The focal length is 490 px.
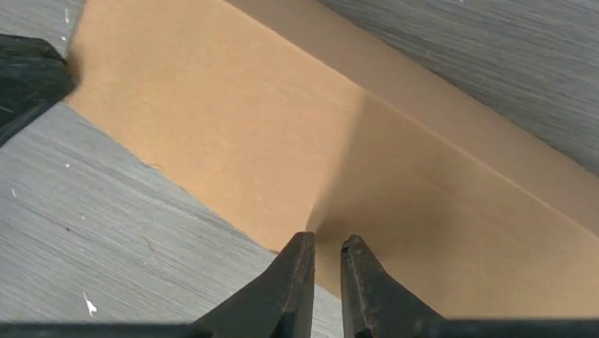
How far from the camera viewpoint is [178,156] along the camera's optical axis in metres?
0.164

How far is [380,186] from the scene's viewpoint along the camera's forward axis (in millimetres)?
142

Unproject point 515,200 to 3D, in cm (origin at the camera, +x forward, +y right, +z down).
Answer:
(13.1, 5.9, 0.9)

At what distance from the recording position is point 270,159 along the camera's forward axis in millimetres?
152

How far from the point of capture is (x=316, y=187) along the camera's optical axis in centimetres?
14.8

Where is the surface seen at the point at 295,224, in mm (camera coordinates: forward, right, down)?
(152, -1, 17)

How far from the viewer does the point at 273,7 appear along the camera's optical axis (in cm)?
18.9

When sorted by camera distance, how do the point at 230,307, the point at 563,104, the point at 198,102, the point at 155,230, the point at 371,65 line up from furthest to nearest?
1. the point at 155,230
2. the point at 563,104
3. the point at 371,65
4. the point at 198,102
5. the point at 230,307

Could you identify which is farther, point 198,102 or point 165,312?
point 165,312

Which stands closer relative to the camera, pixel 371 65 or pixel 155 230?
pixel 371 65

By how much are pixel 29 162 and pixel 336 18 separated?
30.8 cm

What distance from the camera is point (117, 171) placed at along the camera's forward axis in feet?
1.335

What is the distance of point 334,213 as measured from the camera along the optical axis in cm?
14.8

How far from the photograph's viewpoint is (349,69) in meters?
0.153

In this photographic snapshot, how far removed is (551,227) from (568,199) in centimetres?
2.9

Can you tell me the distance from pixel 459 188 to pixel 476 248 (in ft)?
0.059

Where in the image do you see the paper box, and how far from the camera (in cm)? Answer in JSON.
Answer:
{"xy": [313, 121], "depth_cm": 14.6}
